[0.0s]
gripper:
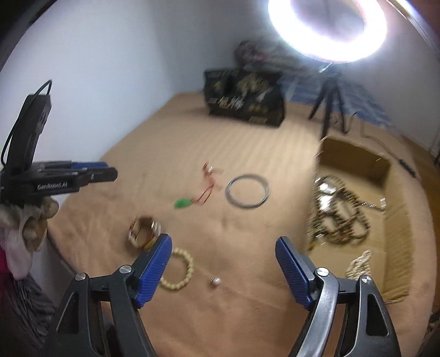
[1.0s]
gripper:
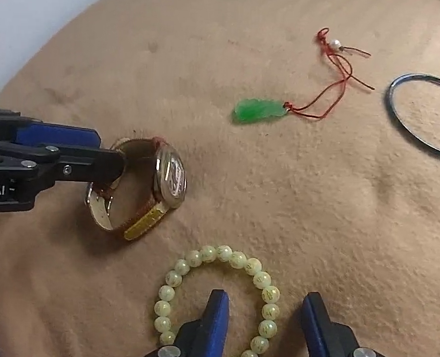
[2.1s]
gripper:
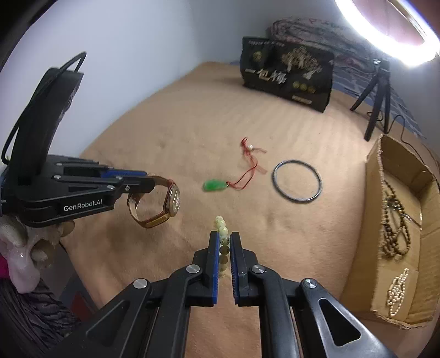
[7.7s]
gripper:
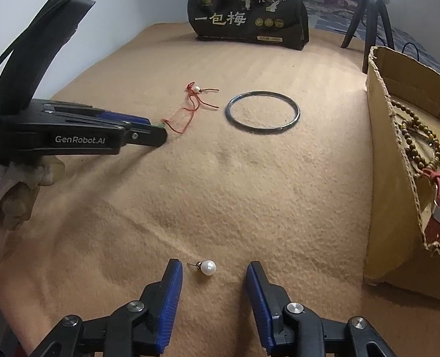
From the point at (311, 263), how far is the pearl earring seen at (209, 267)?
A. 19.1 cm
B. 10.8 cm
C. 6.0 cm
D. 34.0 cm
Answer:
C
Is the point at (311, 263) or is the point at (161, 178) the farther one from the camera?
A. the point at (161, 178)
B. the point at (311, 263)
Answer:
A
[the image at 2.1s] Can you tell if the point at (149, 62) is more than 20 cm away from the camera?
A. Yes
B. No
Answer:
A
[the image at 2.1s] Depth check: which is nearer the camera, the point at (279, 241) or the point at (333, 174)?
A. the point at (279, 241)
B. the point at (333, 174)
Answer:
A
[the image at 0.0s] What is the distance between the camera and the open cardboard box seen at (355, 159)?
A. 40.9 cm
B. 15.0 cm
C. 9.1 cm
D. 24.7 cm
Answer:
D
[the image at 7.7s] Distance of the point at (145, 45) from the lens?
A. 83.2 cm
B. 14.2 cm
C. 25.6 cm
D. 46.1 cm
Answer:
D
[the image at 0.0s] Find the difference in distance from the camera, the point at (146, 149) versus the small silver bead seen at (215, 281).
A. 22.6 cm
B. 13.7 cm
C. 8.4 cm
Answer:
A
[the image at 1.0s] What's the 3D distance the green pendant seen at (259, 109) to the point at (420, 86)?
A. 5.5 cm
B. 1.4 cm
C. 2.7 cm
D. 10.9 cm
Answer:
D
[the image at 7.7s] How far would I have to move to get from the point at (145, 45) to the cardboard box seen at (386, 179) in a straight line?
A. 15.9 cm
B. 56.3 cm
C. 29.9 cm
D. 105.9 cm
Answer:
B
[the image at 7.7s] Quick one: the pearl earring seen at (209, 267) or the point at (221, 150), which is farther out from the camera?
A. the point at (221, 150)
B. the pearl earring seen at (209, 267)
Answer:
A
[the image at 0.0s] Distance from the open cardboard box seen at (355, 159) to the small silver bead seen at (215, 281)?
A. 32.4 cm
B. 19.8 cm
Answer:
A
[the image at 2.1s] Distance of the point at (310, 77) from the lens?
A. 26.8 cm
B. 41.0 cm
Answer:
A
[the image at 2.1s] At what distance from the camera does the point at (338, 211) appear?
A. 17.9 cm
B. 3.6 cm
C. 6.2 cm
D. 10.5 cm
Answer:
A
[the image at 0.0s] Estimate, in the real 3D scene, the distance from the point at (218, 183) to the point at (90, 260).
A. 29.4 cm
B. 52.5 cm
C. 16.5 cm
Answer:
A
